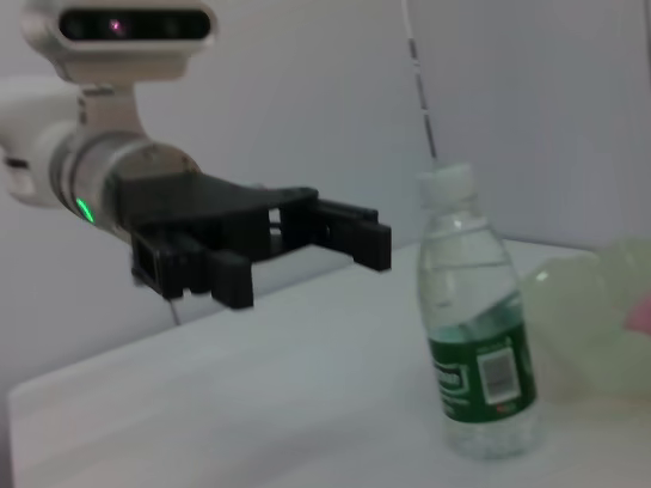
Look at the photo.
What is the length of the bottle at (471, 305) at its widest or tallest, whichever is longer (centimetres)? ~17 cm
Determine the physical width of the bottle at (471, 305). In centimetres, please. ~6 cm
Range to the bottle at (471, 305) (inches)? ~16 in
